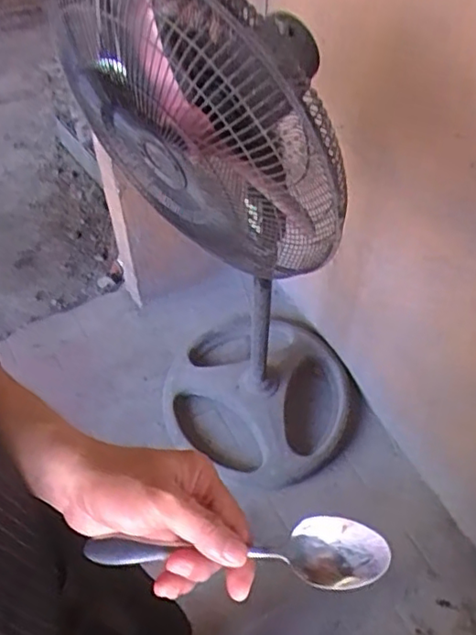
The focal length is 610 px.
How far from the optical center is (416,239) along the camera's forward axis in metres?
1.114

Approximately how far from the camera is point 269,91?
58.9 cm

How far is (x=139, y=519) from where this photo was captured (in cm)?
38.0

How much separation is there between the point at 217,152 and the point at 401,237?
57.4 centimetres

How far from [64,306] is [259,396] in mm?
684

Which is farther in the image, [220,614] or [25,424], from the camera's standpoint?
[220,614]

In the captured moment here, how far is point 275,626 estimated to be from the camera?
1.296m

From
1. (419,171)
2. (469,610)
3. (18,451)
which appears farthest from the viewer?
(469,610)

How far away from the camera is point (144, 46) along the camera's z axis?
629 mm

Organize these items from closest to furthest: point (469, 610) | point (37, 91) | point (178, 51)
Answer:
point (178, 51)
point (469, 610)
point (37, 91)

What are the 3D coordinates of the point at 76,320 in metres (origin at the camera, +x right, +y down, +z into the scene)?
(-0.456, 0.008, 1.723)

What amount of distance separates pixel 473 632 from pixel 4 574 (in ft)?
4.066

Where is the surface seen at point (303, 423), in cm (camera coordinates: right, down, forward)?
(16.9, 27.4, 158.2)

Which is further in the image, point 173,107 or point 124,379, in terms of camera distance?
point 124,379

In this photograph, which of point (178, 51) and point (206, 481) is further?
point (178, 51)

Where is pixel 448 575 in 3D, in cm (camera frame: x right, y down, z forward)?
(46.5, 56.9, 135.1)

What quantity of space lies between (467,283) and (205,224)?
51.8 cm

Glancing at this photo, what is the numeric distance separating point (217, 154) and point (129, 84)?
0.126 meters

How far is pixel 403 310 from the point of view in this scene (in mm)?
1246

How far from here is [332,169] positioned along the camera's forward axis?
0.633 meters

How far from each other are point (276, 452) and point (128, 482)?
1.075 meters

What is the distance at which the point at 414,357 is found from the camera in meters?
1.285

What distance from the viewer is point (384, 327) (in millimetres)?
1325
